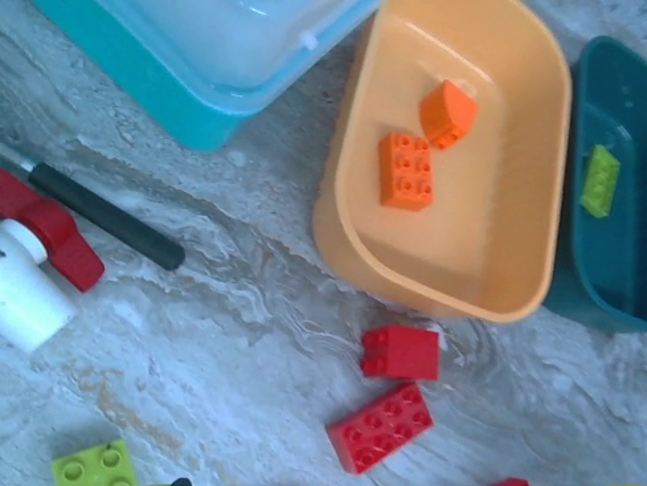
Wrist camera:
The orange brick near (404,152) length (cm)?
5.2 cm
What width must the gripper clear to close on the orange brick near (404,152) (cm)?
3.6 cm
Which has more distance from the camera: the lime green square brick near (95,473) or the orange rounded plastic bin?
The orange rounded plastic bin
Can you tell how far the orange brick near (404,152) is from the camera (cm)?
35.9 cm
